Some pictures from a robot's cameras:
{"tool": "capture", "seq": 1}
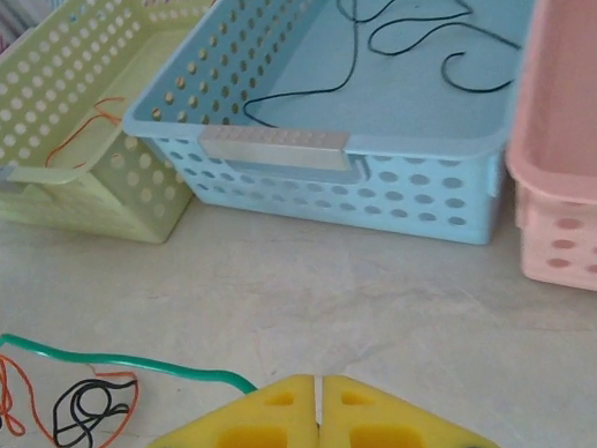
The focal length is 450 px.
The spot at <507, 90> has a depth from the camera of 28.9 centimeters.
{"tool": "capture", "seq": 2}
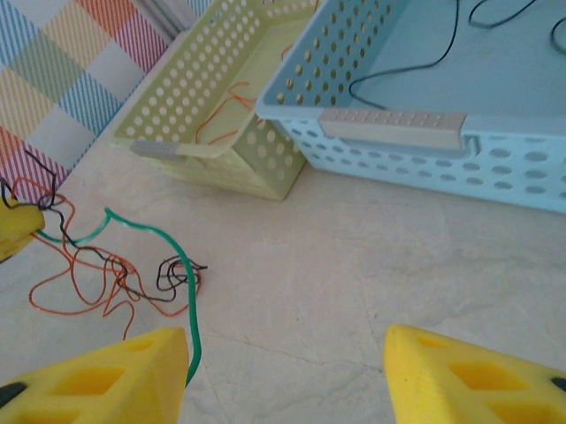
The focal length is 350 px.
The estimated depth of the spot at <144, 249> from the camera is 37.6 centimeters.
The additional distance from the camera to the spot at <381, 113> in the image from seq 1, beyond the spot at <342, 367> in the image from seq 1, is 9.6 centimeters.
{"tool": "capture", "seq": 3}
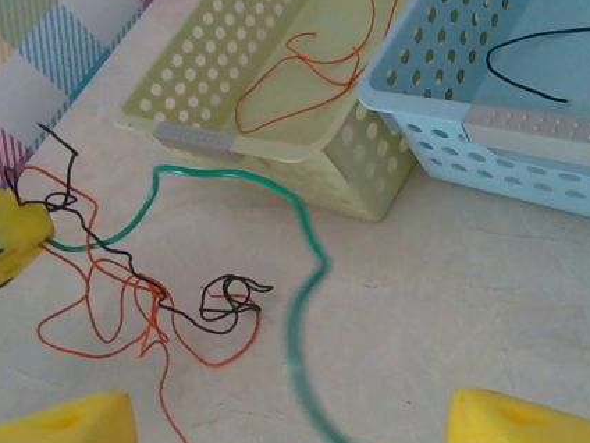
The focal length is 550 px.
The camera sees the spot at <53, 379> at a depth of 40.5 centimeters.
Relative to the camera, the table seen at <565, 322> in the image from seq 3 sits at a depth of 24.5 centimeters.
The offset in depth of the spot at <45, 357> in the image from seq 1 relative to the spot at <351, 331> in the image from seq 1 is 5.9 centimeters.
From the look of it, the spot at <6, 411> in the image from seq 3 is 41.5 centimeters from the camera.
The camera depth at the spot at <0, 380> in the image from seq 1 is 28.8 centimeters.
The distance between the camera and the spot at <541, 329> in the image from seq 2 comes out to 16.9 centimeters.
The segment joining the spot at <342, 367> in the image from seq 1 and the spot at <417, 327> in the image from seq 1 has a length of 4.2 centimeters.
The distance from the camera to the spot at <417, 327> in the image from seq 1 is 21.9 centimeters.
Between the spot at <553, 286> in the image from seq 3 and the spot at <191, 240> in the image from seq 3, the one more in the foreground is the spot at <553, 286> in the image from seq 3.
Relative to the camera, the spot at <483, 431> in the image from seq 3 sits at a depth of 7.8 centimeters.
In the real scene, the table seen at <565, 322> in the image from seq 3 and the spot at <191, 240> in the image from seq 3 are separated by 25.8 centimeters, point to point.
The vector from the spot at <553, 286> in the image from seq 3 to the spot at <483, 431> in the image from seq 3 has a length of 20.1 centimeters.
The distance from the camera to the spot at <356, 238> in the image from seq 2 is 24.8 centimeters.
